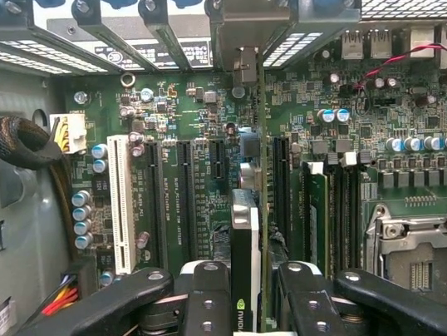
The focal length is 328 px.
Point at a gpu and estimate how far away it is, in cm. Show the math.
Position in the image: (246, 269)
Edges: (231, 259), (260, 259)
Apparent span = 260 − 231 = 29 px
Physical span ≈ 1.1 cm
Distance from the camera = focal length × physical span ÷ apparent span = 328 × 1.1 ÷ 29 = 12.4 cm
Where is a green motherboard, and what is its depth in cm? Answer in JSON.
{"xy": [397, 104], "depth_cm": 21.4}
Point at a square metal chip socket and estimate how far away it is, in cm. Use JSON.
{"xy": [418, 253], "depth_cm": 21.9}
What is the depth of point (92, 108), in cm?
20.7
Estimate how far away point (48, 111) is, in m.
0.197
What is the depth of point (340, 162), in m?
0.201
